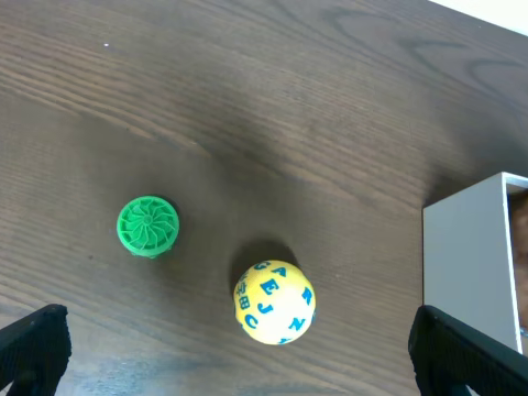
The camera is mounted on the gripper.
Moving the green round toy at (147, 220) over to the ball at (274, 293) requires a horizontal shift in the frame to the right.
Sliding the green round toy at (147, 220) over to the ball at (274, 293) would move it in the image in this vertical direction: down.
